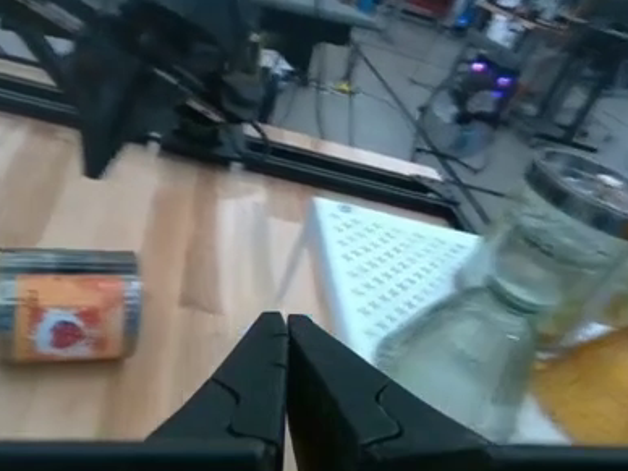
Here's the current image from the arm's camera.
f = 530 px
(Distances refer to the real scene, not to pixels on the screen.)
### Please estimate how far the spot at pixel <559, 36> lies from the spot at pixel <457, 157>.
~1.42 meters.

### What's nearer the camera in this picture, the spot at pixel <457, 157> or the spot at pixel <7, 266>?
The spot at pixel <7, 266>.

### Which is more close to camera, the spot at pixel <559, 36> or the spot at pixel <577, 402>?
The spot at pixel <577, 402>.

### Camera distance of the spot at pixel <339, 67>?
~4.15 meters.

### So how far away from us is the spot at pixel <398, 131> in this picture?
~3.73 meters.

### Is the spot at pixel <112, 240> out past 0.2 meters from the camera?
Yes.

